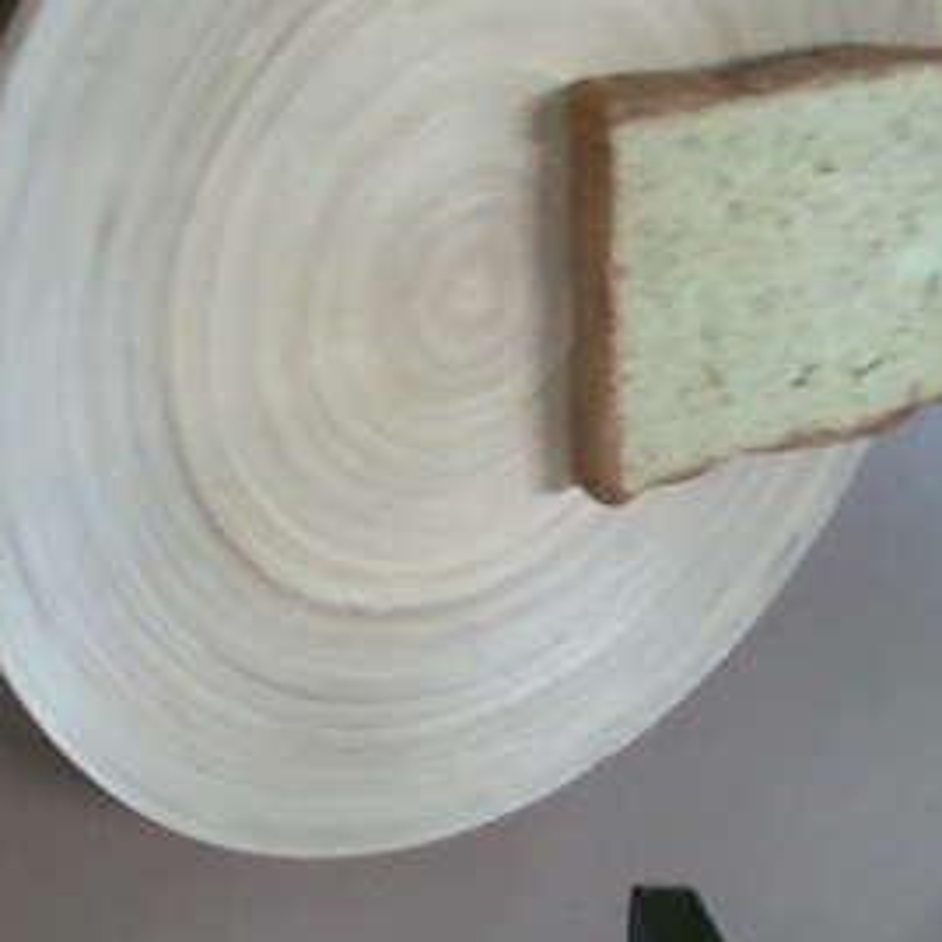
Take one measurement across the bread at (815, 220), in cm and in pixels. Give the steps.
Real span ≈ 11.0 cm
Edge pixels: (812, 51), (820, 440)
Span in the image = sqrt((820 - 812)^2 + (440 - 51)^2) = 389 px
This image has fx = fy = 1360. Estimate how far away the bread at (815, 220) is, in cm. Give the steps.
Depth = focal length * real span / span in the image = 1360 * 11.0 / 389 = 38.5 cm
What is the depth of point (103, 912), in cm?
36.9
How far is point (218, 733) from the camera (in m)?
0.334
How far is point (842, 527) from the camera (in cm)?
50.2
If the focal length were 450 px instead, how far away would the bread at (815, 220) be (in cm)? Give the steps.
Depth = focal length * real span / span in the image = 450 * 11.0 / 389 = 12.7 cm
